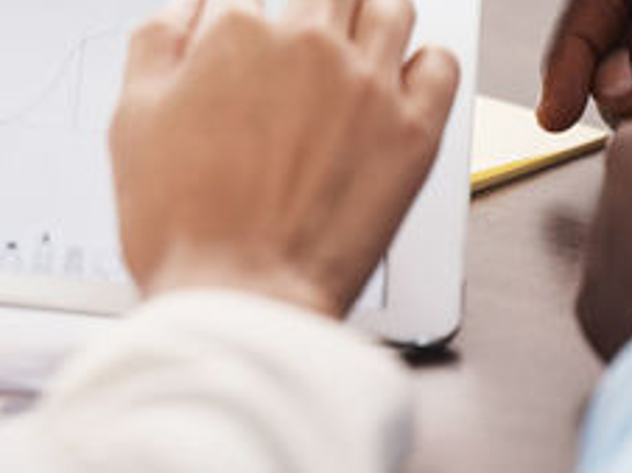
Question: What's the camera depth reading for the yellow notepad? Tell me briefly.
Answer: The camera sees the yellow notepad at a depth of 699 mm.

